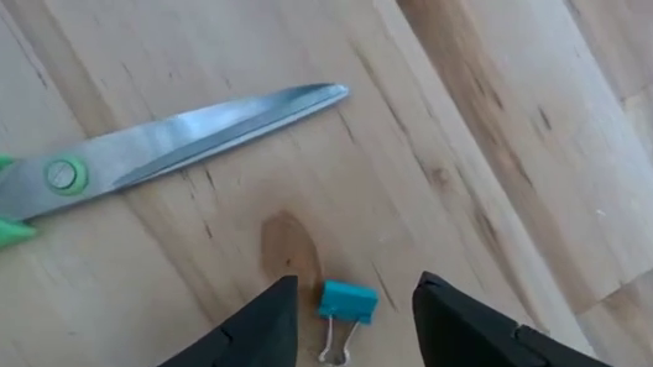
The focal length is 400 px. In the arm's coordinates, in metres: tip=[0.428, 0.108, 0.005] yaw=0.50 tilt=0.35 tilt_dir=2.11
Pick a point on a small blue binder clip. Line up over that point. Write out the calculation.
Small blue binder clip: at (346, 303)
Spot straight below the gripper: (362, 288)
Offset right in the image ≈ -0.004 m
Offset up in the image ≈ -0.003 m
Image right, in the arm's axes = (cos(yaw), sin(yaw)) = (cos(0.50), sin(0.50)) = (0.878, 0.479)
Image up, in the arm's axes = (-sin(yaw), cos(yaw)) = (-0.479, 0.878)
Move = offset right * image right + offset up * image up = -0.004 * (0.878, 0.479) + (-0.003) * (-0.479, 0.878) = (-0.002, -0.005) m
New position = tip + move = (0.428, 0.108) + (-0.002, -0.005) = (0.426, 0.103) m
Length of the move = sqrt((-0.002)^2 + (-0.005)^2) = 0.005 m
Lined up before moving (within 0.02 m)? 0.005 < 0.02, so yes
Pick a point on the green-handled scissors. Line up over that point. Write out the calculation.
Green-handled scissors: at (82, 185)
Spot straight below the gripper: (362, 288)
Offset right in the image ≈ -0.076 m
Offset up in the image ≈ 0.029 m
Image right, in the arm's axes = (cos(yaw), sin(yaw)) = (cos(0.50), sin(0.50)) = (0.878, 0.479)
Image up, in the arm's axes = (-sin(yaw), cos(yaw)) = (-0.479, 0.878)
Move = offset right * image right + offset up * image up = -0.076 * (0.878, 0.479) + 0.029 * (-0.479, 0.878) = (-0.081, -0.011) m
New position = tip + move = (0.428, 0.108) + (-0.081, -0.011) = (0.347, 0.097) m
Length of the move = sqrt((-0.081)^2 + (-0.011)^2) = 0.082 m
Lined up before moving (within 0.02 m)? 0.082 >= 0.02, so no
